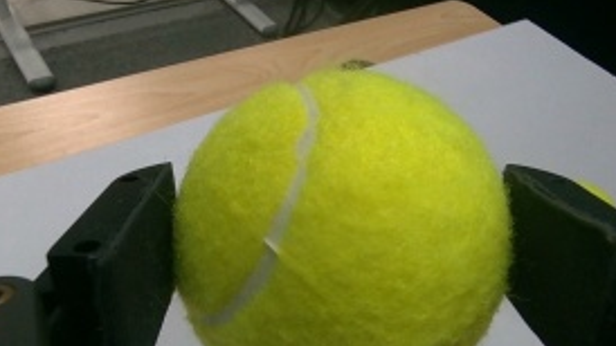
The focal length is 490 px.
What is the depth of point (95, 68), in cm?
158.3
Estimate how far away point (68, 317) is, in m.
0.077
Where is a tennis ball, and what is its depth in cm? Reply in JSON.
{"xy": [342, 219], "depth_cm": 7.9}
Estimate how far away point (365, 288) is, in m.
0.080
